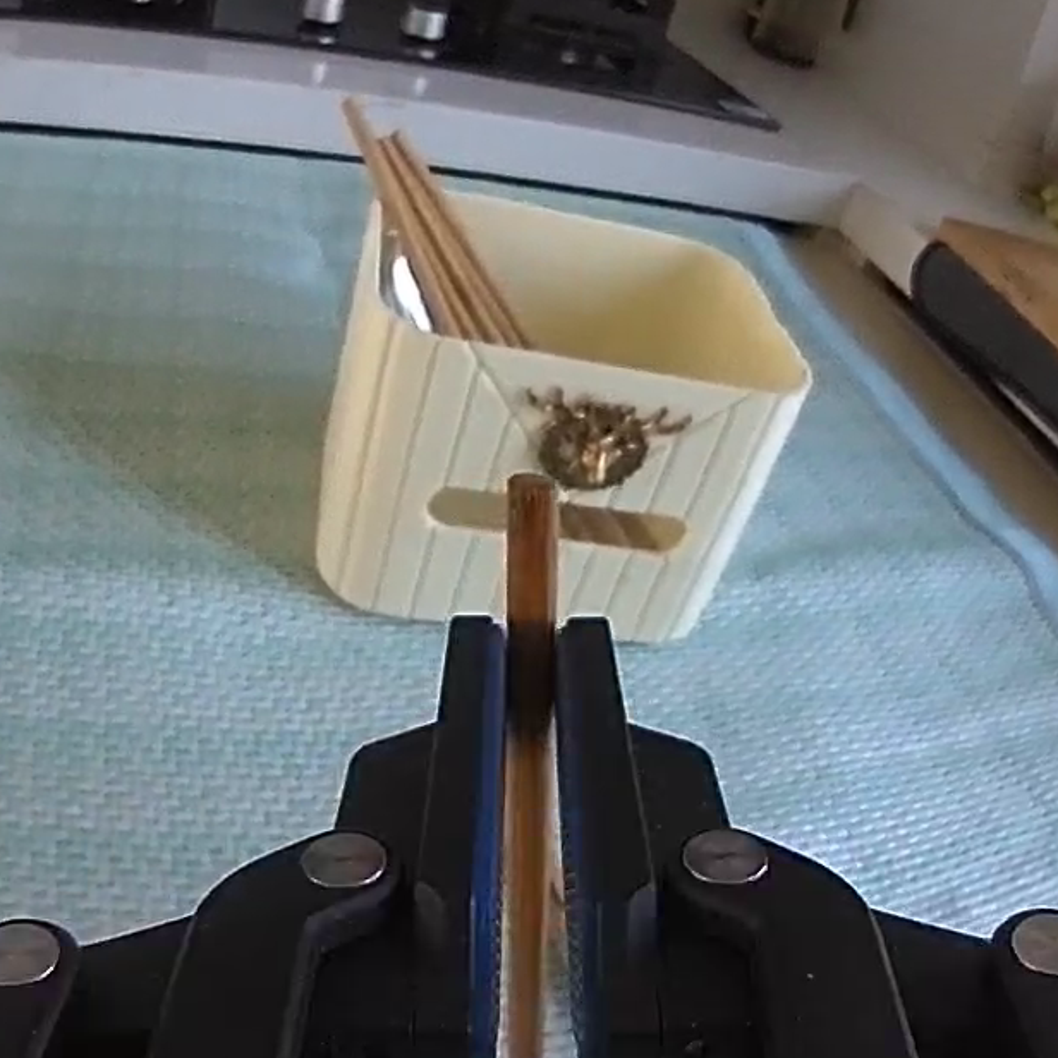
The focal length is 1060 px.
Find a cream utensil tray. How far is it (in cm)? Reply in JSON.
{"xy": [656, 394], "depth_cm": 34.6}
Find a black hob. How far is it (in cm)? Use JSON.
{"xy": [504, 21], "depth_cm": 94.5}
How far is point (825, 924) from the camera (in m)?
0.067
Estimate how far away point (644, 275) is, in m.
0.455
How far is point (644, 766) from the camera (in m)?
0.092
